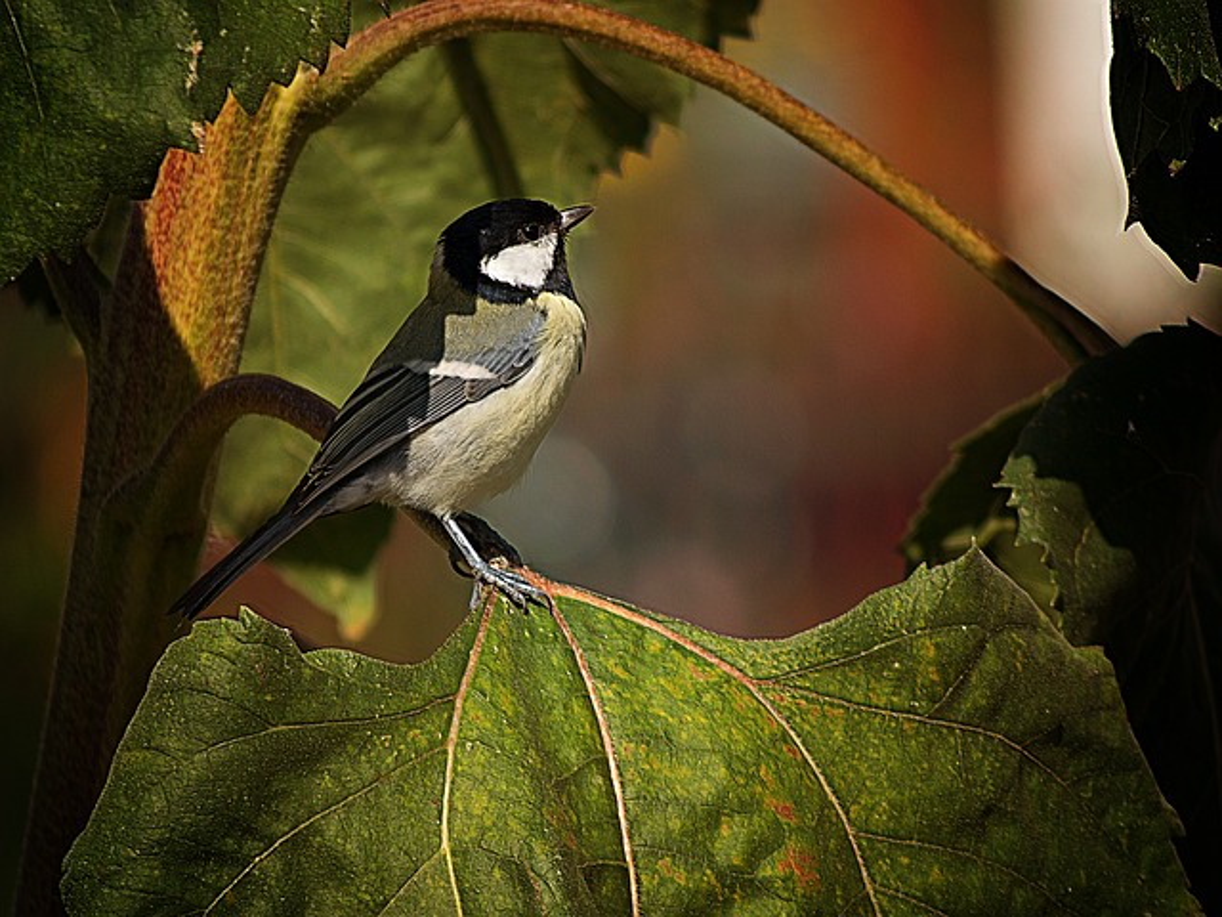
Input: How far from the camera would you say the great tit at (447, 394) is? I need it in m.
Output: about 0.584 m
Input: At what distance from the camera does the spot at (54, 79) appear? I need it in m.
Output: about 0.395 m
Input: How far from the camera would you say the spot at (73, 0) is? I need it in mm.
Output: about 395 mm
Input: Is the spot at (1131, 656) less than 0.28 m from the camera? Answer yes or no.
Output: no
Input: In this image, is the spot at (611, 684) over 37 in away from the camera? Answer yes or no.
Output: no
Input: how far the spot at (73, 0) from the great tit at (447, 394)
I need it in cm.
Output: about 20.3 cm
